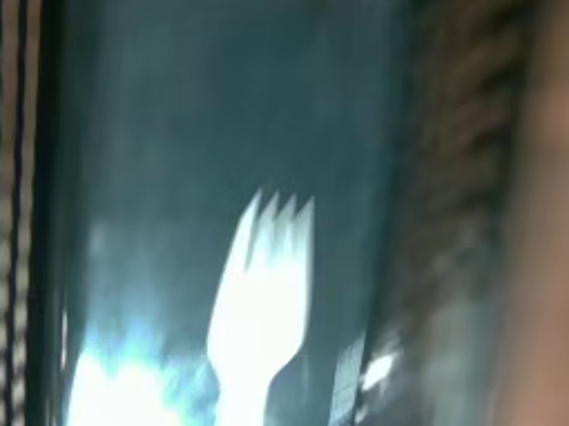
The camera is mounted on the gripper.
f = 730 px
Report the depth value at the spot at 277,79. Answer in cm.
22.3
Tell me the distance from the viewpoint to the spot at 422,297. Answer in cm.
23.9
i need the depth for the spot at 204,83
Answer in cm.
22.3
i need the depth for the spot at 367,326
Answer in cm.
24.1
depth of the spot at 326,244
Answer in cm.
23.5
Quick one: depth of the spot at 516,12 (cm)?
22.2
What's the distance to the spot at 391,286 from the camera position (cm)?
23.8
